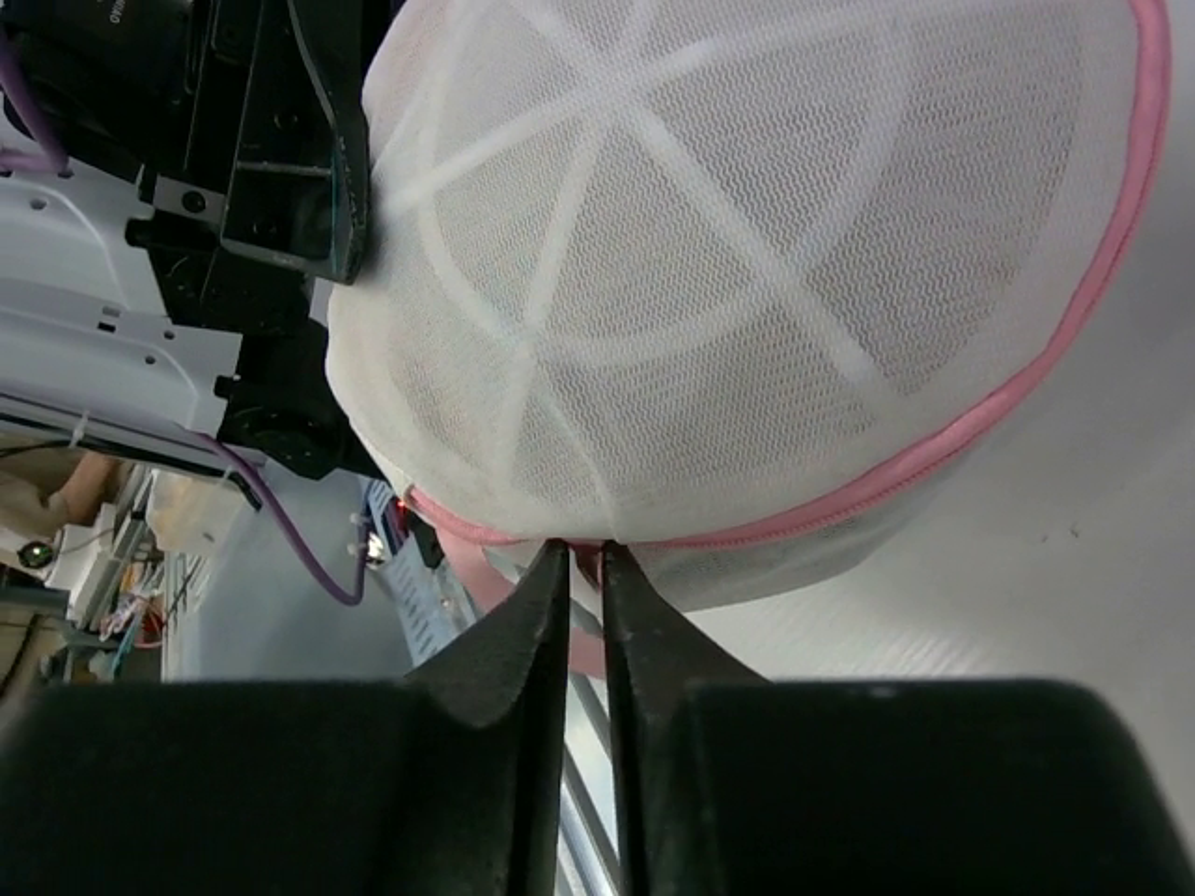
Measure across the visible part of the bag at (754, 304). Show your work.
Physical span ~ 14.6 cm
Opposite edges: (331, 304), (1095, 304)
Apparent span = 1095 - 331 = 764 px
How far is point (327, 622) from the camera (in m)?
0.588
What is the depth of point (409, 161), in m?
0.147
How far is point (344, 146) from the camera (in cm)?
15.6
